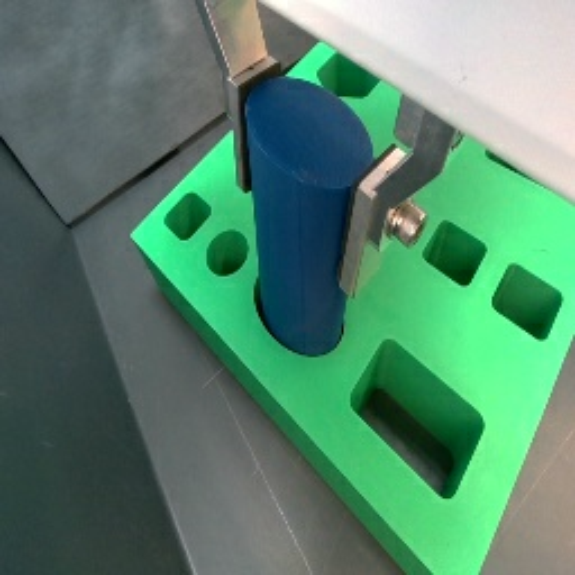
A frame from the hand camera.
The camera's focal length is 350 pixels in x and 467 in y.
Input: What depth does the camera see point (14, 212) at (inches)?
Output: 9.7
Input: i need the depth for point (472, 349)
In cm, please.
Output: 16.8
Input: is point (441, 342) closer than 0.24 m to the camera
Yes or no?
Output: Yes
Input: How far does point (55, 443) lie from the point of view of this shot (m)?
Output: 0.161
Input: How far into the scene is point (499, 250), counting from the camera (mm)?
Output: 190
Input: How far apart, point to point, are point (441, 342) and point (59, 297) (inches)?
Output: 9.3
